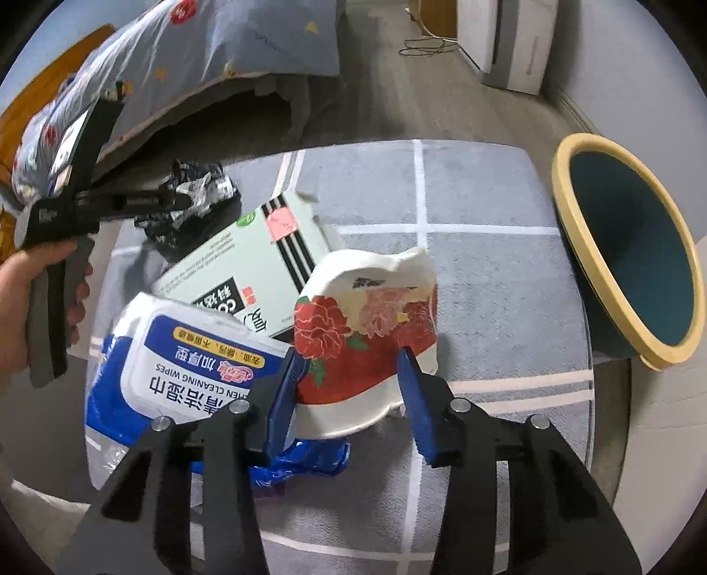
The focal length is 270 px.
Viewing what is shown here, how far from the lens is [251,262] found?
0.147m

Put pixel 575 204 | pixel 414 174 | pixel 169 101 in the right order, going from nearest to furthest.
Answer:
pixel 575 204, pixel 414 174, pixel 169 101

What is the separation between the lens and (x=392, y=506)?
133 millimetres

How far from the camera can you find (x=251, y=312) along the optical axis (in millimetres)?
146

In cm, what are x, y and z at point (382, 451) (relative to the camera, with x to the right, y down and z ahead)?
(2.1, 10.2, 15.0)

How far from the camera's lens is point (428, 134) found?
0.557 metres

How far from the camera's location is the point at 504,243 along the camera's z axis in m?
0.184

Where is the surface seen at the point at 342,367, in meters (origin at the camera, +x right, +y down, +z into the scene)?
(-0.003, 0.031, 0.106)

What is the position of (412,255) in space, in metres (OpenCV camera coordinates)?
(0.025, -0.014, 0.107)

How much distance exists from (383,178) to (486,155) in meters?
0.109

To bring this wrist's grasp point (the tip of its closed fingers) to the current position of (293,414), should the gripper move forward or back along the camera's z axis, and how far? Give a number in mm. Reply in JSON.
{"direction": "back", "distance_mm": 33}

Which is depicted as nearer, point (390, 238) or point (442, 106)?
point (390, 238)

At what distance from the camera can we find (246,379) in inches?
4.96

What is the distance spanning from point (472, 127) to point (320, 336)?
0.705 metres

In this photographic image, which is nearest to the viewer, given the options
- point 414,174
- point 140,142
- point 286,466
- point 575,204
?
point 286,466

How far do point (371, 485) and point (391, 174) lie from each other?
245 millimetres

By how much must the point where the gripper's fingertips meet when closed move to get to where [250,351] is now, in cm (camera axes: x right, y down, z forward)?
(-5.3, -0.4, 0.4)

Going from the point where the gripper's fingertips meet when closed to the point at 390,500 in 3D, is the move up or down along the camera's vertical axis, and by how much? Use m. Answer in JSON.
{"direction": "down", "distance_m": 0.098}

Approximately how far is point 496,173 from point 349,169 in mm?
138

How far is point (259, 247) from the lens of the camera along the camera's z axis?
0.479 feet

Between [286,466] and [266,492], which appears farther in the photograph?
[266,492]

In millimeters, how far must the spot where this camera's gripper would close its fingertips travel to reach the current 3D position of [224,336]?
67

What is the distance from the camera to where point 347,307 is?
0.345 feet

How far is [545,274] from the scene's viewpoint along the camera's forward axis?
0.169 metres

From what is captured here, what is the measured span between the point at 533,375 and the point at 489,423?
0.120 metres

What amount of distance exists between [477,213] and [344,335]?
0.161 metres

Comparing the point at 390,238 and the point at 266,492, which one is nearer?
the point at 266,492
